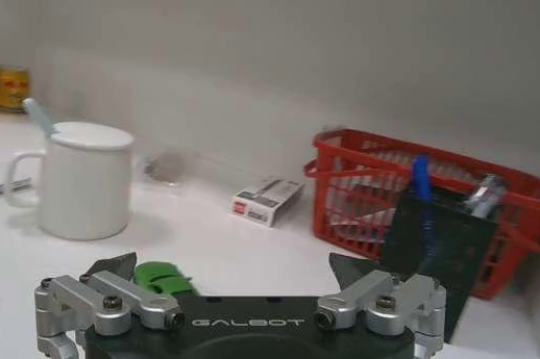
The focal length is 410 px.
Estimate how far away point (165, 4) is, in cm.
73.0
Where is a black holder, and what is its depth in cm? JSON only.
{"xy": [437, 242], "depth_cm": 32.2}
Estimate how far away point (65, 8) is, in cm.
85.9
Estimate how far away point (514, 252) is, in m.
0.378
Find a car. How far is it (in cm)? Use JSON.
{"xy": [162, 279], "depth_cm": 31.3}
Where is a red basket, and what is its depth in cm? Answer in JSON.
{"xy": [375, 207], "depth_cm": 43.4}
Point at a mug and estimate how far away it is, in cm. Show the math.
Pixel: (81, 180)
Opposite edges: (63, 237), (71, 122)
Apparent size = sqrt((71 - 63)^2 + (237 - 122)^2) = 115 px
Real size ≈ 11.2 cm
Depth = focal length * real size / apparent size = 410 * 11.2 / 115 = 39.9 cm
